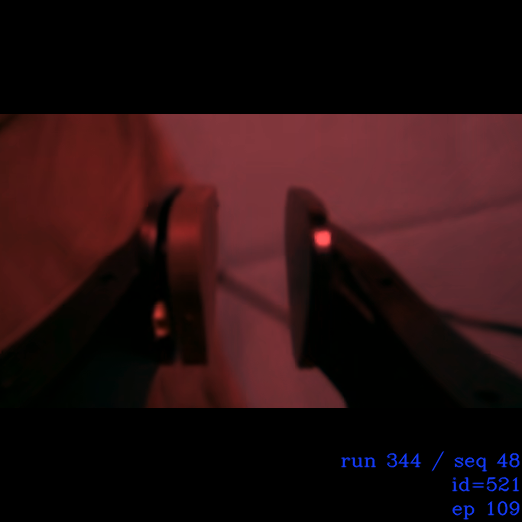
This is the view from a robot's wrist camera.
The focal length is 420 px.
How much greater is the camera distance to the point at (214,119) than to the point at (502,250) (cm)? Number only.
3.5
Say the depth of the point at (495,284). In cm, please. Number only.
21.5
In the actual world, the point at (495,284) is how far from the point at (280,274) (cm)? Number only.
10.8
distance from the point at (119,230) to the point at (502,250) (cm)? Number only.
21.0
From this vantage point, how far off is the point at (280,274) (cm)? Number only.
23.4
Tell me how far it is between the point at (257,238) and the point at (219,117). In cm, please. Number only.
7.8
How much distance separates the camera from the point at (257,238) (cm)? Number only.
23.9
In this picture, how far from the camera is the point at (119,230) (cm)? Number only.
24.9
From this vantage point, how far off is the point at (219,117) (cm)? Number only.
25.0
